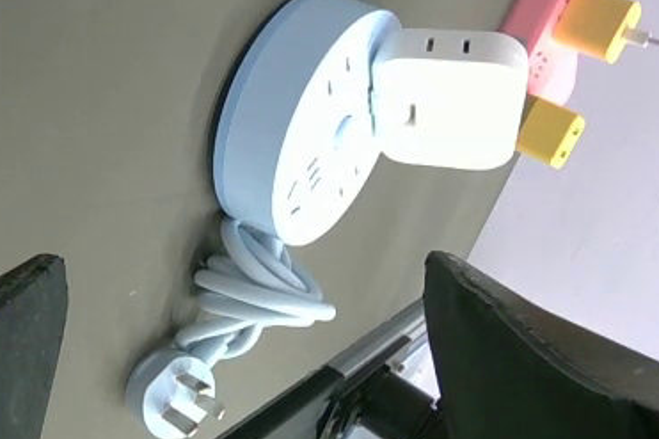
Using a heat-style depth colormap where near is light and far is dark, would the yellow adapter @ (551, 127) or the plug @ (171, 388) be the darker patch? Answer the yellow adapter or the plug.
Answer: the yellow adapter
If this photo were flipped horizontally, which side of the yellow adapter would the plug appear on, right or left?
Answer: right
Trimming one side off the image so that the plug stays in, which side goes, the right or left?
Answer: right
If an ultrasonic sensor beside the lens pinged both, which echo would return last: the yellow adapter or the plug?
Answer: the yellow adapter
Is the pixel column number of the yellow adapter higher than that of the image's centre column?
Answer: yes
